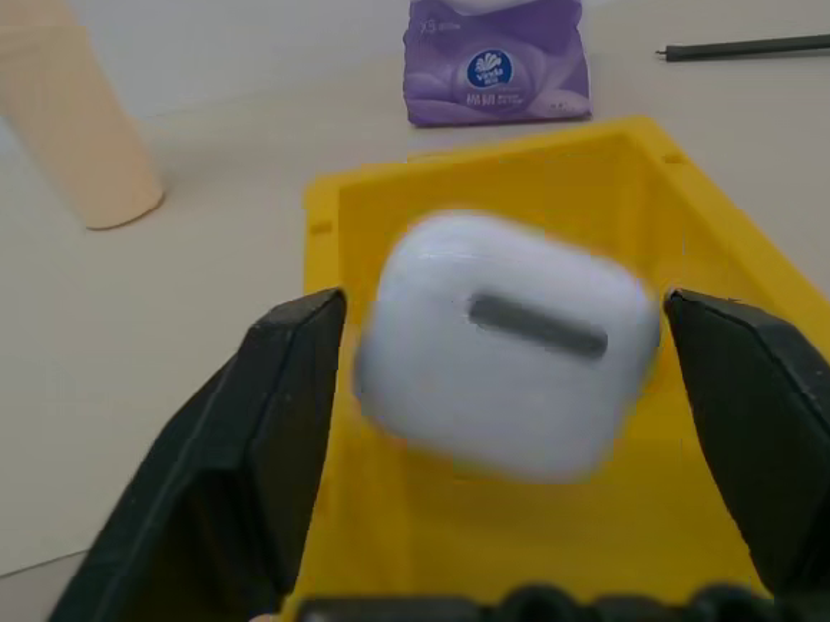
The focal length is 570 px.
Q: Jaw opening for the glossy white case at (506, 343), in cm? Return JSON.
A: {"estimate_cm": 4.9}
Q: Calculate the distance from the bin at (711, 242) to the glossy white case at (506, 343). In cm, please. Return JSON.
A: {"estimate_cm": 7.5}
